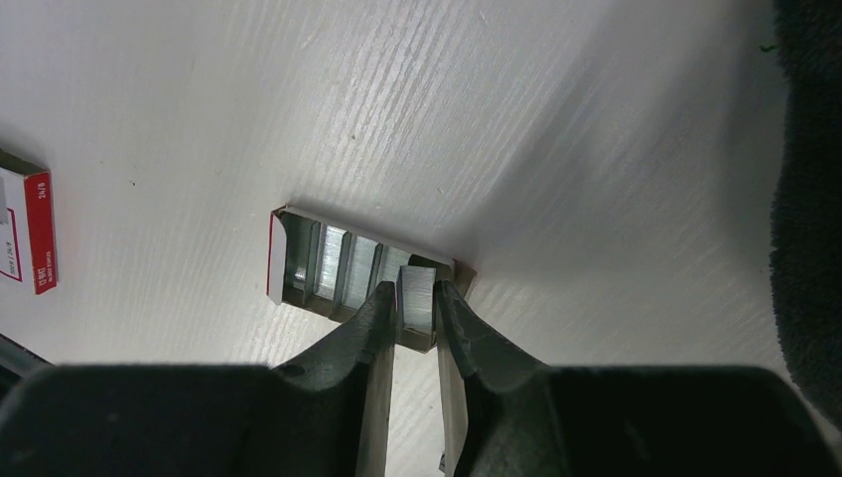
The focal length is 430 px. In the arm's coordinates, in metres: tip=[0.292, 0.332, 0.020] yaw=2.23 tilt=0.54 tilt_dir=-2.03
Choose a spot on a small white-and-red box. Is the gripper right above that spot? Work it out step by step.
Small white-and-red box: at (27, 236)
Spot straight below the gripper: (414, 288)
Error right in the picture ≈ -0.184 m
Error up in the picture ≈ -0.001 m
Picture right, in the arm's axes = (cos(yaw), sin(yaw)) = (cos(2.23), sin(2.23)) = (-0.612, 0.790)
Picture up, in the arm's axes = (-sin(yaw), cos(yaw)) = (-0.790, -0.612)
Move = error right * picture right + error up * picture up = -0.184 * (-0.612, 0.790) + (-0.001) * (-0.790, -0.612) = (0.113, -0.145) m
Goal = tip + move = (0.292, 0.332) + (0.113, -0.145) = (0.405, 0.187) m
Distance to move = sqrt(0.113^2 + (-0.145)^2) = 0.184 m
Lined up (within 0.02 m)? 0.184 >= 0.02, so no
